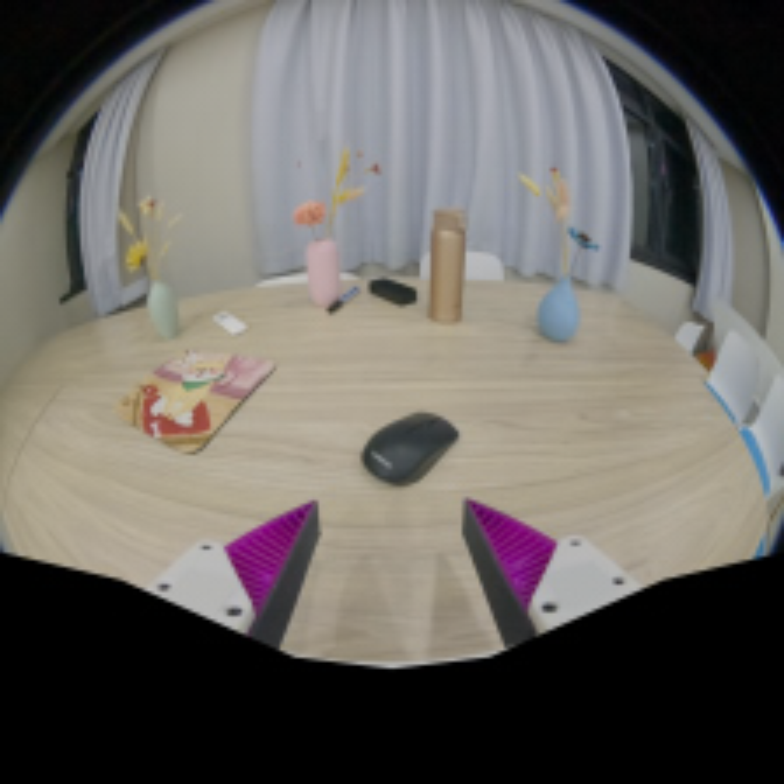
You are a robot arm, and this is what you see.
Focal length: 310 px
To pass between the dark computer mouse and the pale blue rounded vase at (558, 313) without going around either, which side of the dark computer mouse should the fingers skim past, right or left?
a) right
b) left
a
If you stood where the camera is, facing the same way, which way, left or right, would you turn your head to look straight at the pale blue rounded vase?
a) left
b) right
b
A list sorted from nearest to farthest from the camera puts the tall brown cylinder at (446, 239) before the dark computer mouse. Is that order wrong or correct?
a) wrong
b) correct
a
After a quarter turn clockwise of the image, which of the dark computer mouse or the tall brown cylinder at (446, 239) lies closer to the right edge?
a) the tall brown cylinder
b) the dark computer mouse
a
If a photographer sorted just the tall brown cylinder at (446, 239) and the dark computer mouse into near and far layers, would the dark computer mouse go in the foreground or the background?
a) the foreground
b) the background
a
